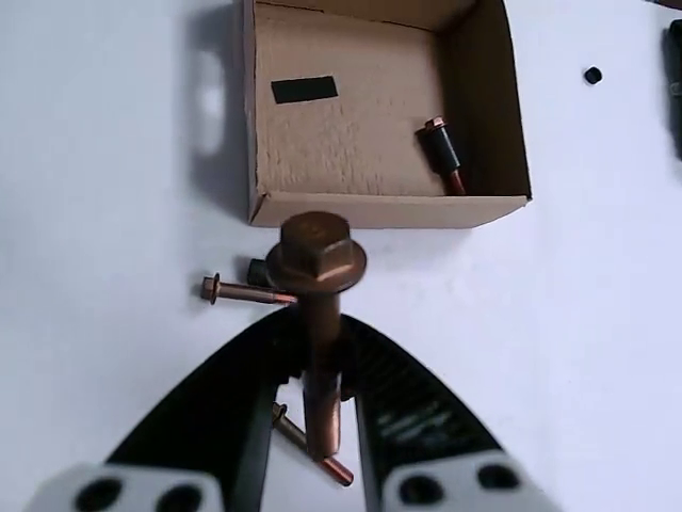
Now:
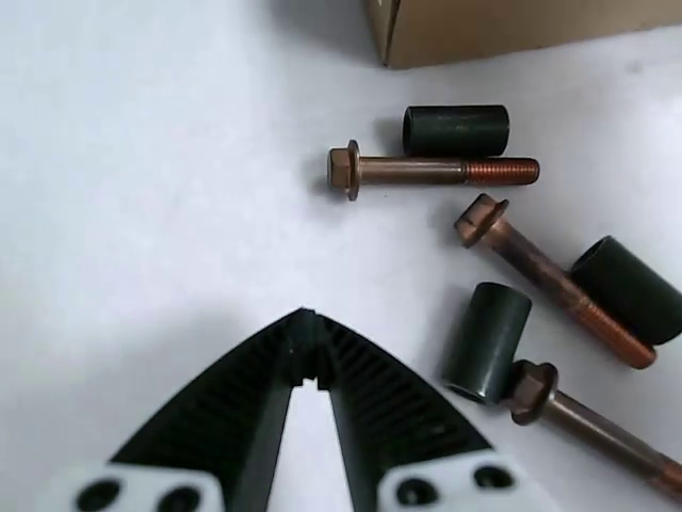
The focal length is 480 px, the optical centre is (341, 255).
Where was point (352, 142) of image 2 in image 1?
[216, 274]
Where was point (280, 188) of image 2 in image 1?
[173, 288]
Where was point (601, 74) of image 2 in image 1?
[366, 251]
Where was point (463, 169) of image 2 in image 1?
[273, 298]
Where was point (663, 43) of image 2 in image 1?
[406, 238]
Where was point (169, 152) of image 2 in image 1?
[111, 255]
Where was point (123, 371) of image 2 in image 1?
[64, 380]
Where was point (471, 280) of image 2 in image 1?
hidden
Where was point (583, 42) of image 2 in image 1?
[363, 230]
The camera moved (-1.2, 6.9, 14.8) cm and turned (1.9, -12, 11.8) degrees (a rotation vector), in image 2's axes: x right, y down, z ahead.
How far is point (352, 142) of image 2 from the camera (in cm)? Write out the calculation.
Match in image 1: (216, 274)
Lens distortion: small
Without the rotation = (216, 274) rotated by (-1.9, 12, -11.8) degrees = (326, 303)
Shift in y = 303 - 142 = 161 px
Pixels from centre = 303 - 255 = 48 px
Depth = (focal length × move down - pixels from centre × move ahead) / shift = (480 × 6.9 - 48 × 14.8) / 161 = (3312 - 710.4) / 161 = 2601.6 / 161 = 16.2 cm
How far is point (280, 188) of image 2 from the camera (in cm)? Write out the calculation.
Match in image 1: (173, 288)
Lens distortion: small
Without the rotation = (173, 288) rotated by (-1.9, 12, -11.8) degrees = (290, 324)
Shift in y = 324 - 188 = 136 px
Pixels from centre = 324 - 255 = 69 px
Depth = (focal length × move down - pixels from centre × move ahead) / shift = (480 × 6.9 - 69 × 14.8) / 136 = (3312 - 1021.2) / 136 = 2290.8 / 136 = 16.8 cm
